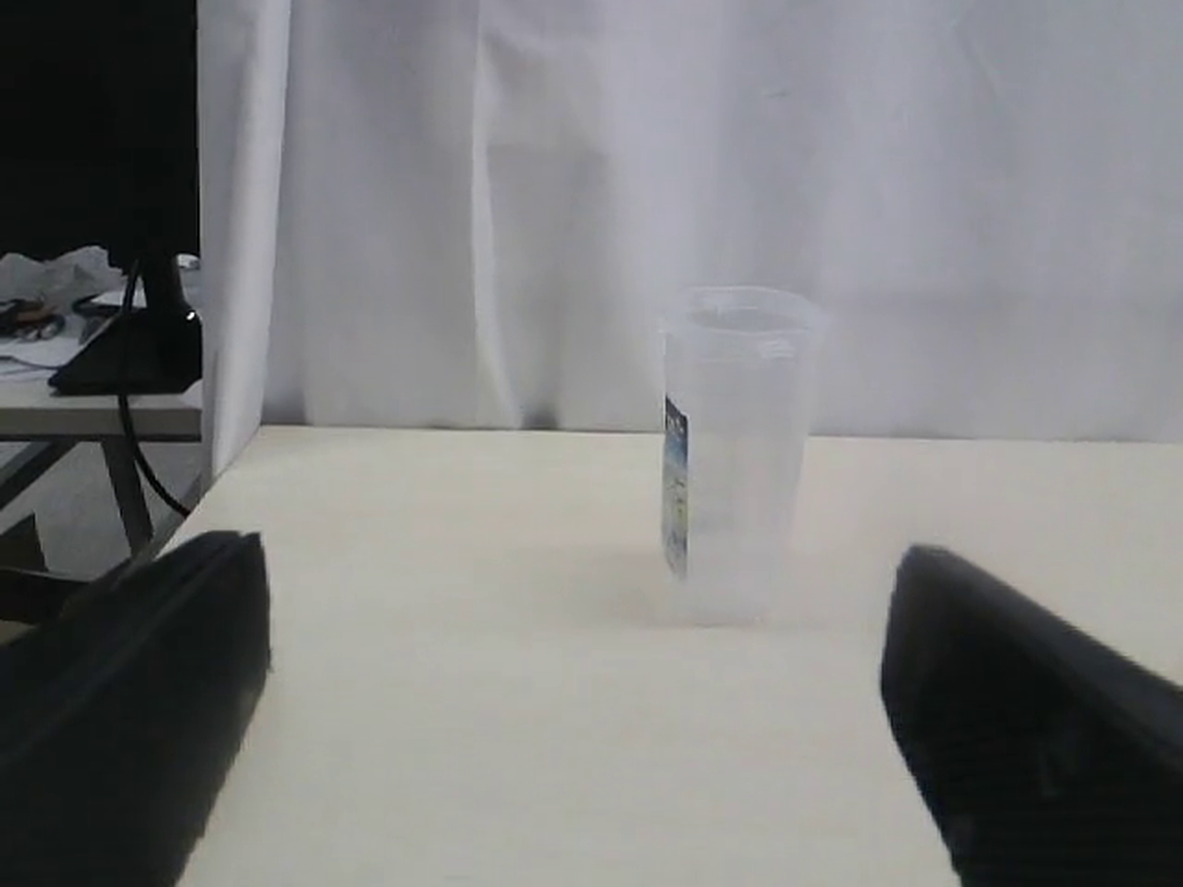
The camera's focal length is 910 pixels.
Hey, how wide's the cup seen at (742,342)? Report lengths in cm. 6.8
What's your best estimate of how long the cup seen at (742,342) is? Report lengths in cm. 17.9
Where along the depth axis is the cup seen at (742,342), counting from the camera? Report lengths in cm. 41.6
